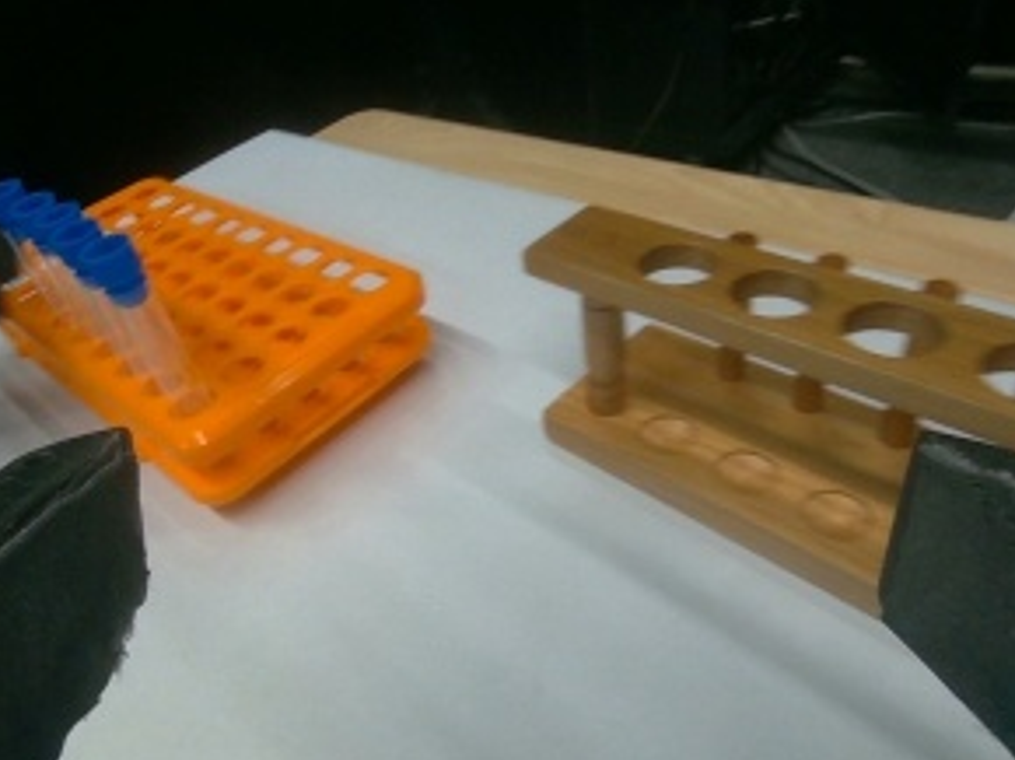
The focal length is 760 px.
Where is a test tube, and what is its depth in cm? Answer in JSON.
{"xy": [106, 257], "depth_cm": 23.0}
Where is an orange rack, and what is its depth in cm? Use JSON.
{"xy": [292, 309], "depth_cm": 31.5}
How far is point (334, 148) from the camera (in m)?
0.564
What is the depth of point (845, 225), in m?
0.400
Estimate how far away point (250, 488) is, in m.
0.290
